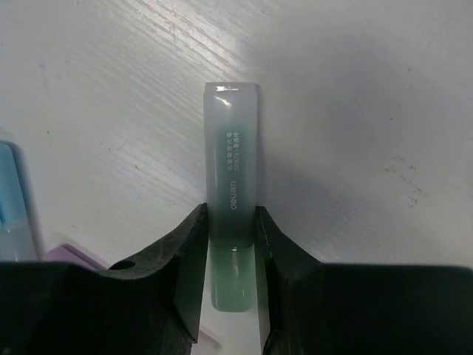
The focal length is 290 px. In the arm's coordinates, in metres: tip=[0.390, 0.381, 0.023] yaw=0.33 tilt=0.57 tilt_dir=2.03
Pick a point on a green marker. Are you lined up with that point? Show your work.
Green marker: at (231, 184)
Going straight down, the gripper lands at: (231, 212)
Offset right in the picture: about 0.002 m
Offset up in the picture: about 0.017 m
Picture right, in the arm's axes = (cos(yaw), sin(yaw)) = (cos(0.33), sin(0.33)) = (0.946, 0.324)
Picture up, in the arm's axes = (-sin(yaw), cos(yaw)) = (-0.324, 0.946)
Move = offset right * picture right + offset up * picture up = 0.002 * (0.946, 0.324) + 0.017 * (-0.324, 0.946) = (-0.004, 0.017) m
Goal = tip + move = (0.390, 0.381) + (-0.004, 0.017) = (0.386, 0.398) m
Distance to move = sqrt((-0.004)^2 + 0.017^2) = 0.017 m
Lined up (within 0.02 m)? 0.017 < 0.02, so yes
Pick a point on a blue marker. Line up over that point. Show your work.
Blue marker: at (12, 200)
Going straight down, the gripper lands at: (231, 212)
Offset right in the picture: about -0.115 m
Offset up in the picture: about 0.006 m
Picture right, in the arm's axes = (cos(yaw), sin(yaw)) = (cos(0.33), sin(0.33)) = (0.946, 0.324)
Picture up, in the arm's axes = (-sin(yaw), cos(yaw)) = (-0.324, 0.946)
Move = offset right * picture right + offset up * picture up = -0.115 * (0.946, 0.324) + 0.006 * (-0.324, 0.946) = (-0.111, -0.032) m
Goal = tip + move = (0.390, 0.381) + (-0.111, -0.032) = (0.279, 0.349) m
Distance to move = sqrt((-0.111)^2 + (-0.032)^2) = 0.116 m
Lined up already (within 0.02 m)? 0.116 >= 0.02, so no
